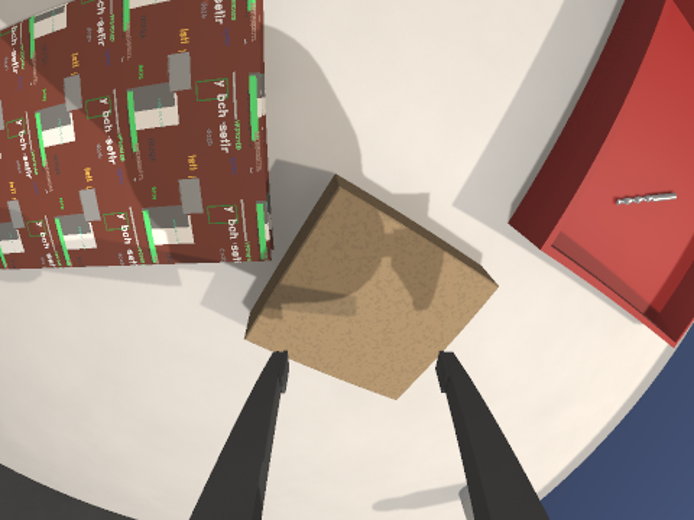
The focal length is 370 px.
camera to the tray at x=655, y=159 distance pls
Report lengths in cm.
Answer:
17.9 cm.
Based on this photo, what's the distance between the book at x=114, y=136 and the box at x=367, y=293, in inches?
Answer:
5.5 in.
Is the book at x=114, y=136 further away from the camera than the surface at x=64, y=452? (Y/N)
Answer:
N.
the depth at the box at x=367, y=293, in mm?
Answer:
174 mm.
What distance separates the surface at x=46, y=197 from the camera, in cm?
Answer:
14.5 cm.
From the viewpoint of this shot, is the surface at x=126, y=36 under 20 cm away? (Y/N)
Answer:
Y.
